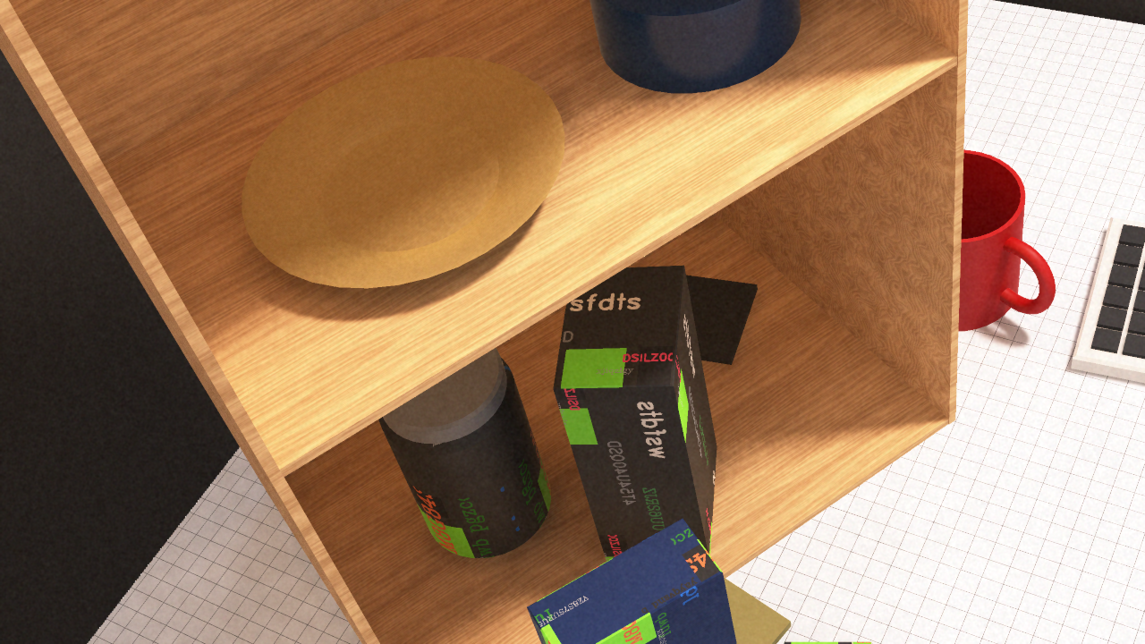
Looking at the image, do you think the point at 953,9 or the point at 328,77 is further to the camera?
the point at 328,77

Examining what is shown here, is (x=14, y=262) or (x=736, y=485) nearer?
(x=736, y=485)

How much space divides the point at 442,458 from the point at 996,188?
41.8 centimetres

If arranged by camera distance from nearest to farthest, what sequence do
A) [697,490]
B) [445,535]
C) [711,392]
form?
[697,490]
[445,535]
[711,392]

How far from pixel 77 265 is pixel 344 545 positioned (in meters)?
0.433

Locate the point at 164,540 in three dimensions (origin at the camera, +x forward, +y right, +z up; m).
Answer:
(1.409, -0.399, -0.214)

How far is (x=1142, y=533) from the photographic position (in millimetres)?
847

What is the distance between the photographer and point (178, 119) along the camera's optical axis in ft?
2.540

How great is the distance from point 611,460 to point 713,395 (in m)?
0.172

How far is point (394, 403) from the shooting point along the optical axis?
0.622 meters

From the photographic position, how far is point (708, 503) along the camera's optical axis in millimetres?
884

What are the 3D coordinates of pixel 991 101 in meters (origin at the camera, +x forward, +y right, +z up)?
(1.107, 0.322, 0.169)

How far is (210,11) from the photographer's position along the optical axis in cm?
74.7

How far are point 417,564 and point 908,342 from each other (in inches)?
13.46

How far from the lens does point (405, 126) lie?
0.734 metres

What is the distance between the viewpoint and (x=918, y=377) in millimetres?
924

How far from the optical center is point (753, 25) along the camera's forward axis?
2.277ft
